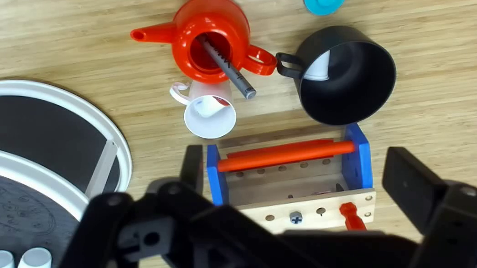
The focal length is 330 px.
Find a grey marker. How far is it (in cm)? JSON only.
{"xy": [236, 77], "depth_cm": 39.5}
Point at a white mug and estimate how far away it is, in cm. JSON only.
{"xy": [209, 115], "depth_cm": 50.1}
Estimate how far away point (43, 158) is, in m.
0.59
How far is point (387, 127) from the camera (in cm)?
59.5
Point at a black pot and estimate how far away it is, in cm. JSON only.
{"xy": [341, 99], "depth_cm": 51.4}
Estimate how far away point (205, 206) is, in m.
0.10
